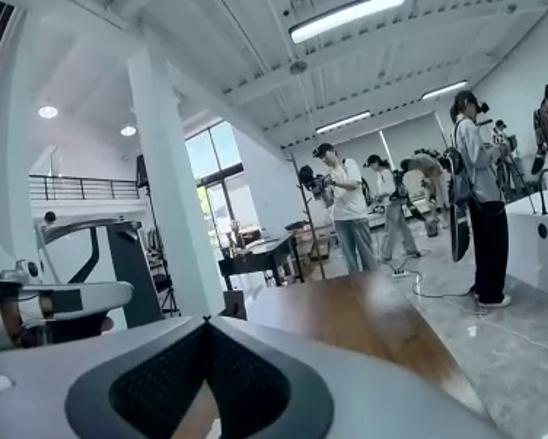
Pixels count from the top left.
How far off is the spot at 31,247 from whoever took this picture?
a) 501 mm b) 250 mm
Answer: a) 501 mm
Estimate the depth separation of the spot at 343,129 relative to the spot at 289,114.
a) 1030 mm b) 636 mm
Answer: a) 1030 mm
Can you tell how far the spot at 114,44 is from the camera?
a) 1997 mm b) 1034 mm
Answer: b) 1034 mm
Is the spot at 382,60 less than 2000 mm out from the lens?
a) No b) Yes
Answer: a) No
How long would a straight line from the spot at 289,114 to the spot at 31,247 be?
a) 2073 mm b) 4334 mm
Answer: b) 4334 mm
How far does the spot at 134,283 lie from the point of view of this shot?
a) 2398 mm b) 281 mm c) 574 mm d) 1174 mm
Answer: d) 1174 mm
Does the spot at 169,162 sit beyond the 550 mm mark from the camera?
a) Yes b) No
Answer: a) Yes
